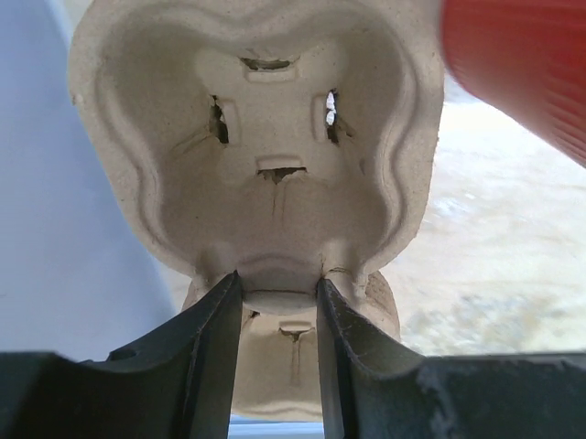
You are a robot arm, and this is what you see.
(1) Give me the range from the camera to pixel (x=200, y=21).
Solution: ~9.3 centimetres.
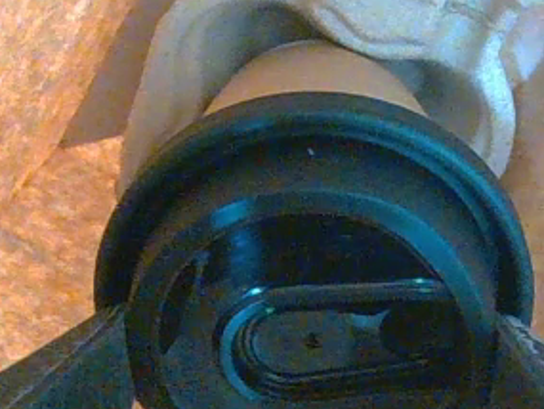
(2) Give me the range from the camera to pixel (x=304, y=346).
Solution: ~13.9 centimetres.
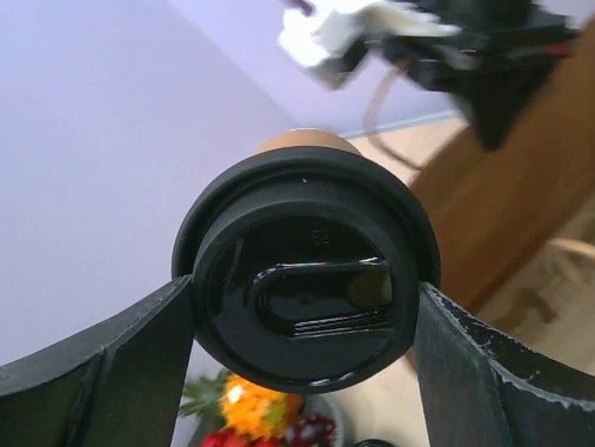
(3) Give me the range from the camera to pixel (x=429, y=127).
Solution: ~77.7 centimetres.
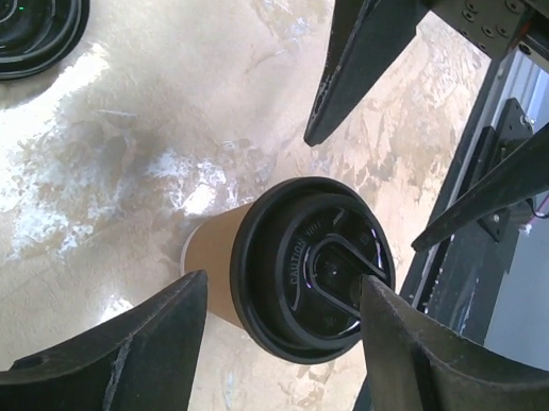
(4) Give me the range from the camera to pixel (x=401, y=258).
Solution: ~38.9 centimetres.
